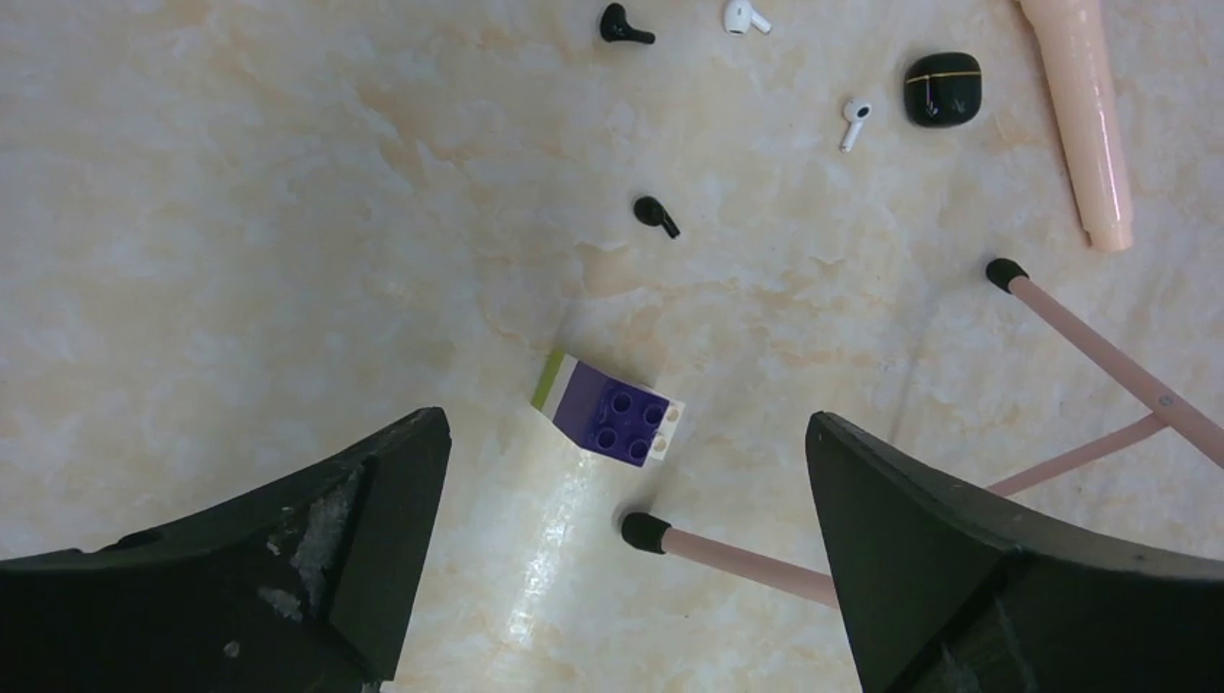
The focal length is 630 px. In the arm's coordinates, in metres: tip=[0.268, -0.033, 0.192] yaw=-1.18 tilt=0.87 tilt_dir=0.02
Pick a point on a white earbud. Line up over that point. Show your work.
White earbud: pixel (856, 111)
Going straight down, the gripper lands at: (480, 359)
Error right in the image ≈ 0.224 m
Error up in the image ≈ 0.145 m
Image right, in the arm's axes = (cos(yaw), sin(yaw)) = (cos(-1.18), sin(-1.18)) = (0.381, -0.925)
Image up, in the arm's axes = (-sin(yaw), cos(yaw)) = (0.925, 0.381)
Move = error right × image right + error up × image up = 0.224 × (0.381, -0.925) + 0.145 × (0.925, 0.381) = (0.219, -0.152) m
New position = tip + move = (0.268, -0.033) + (0.219, -0.152) = (0.487, -0.185) m
Length of the move = √(0.219² + (-0.152)²) = 0.267 m
Lined up before the move (within 0.02 m)? 0.267 ≥ 0.02, so no
